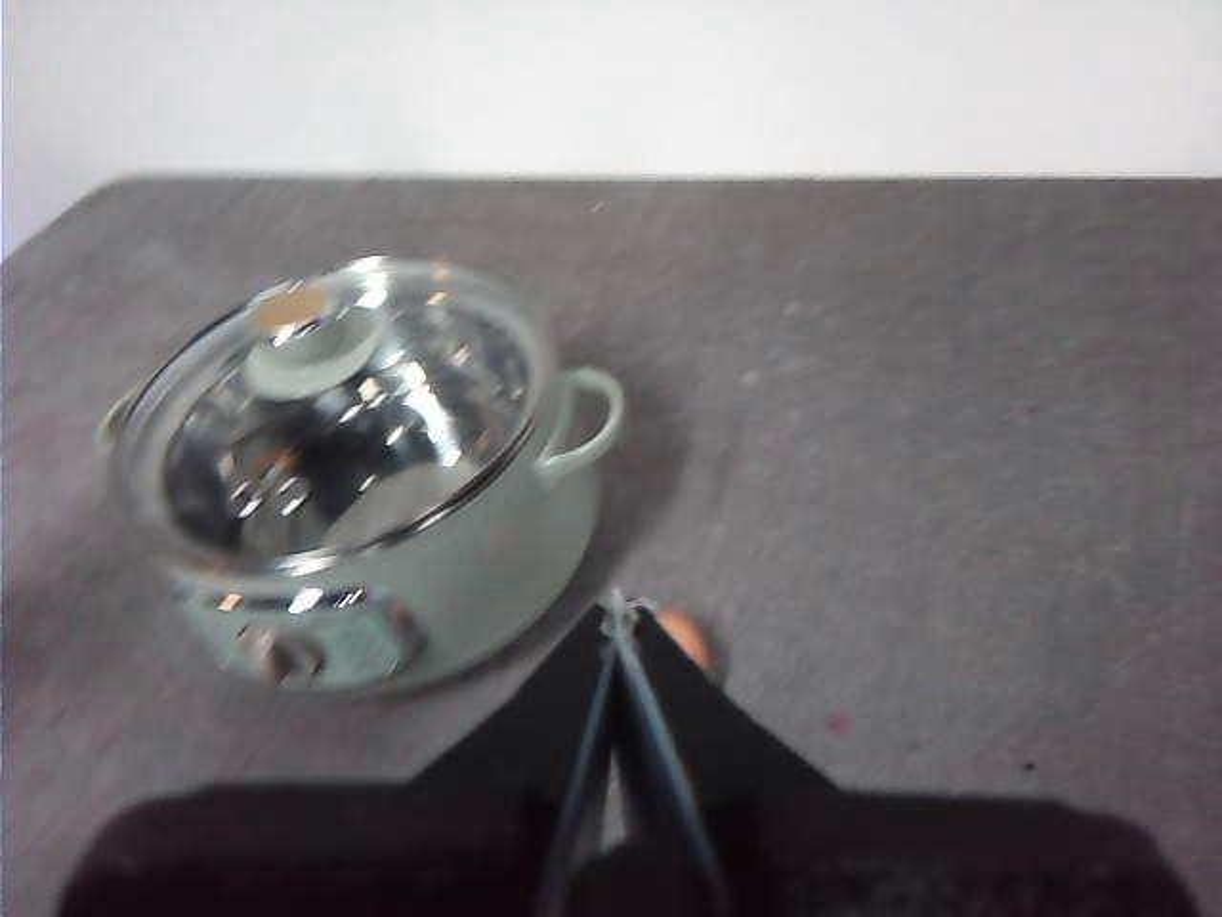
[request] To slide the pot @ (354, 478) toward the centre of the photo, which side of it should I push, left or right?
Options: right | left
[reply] left
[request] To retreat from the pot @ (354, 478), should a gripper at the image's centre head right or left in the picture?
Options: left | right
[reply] right
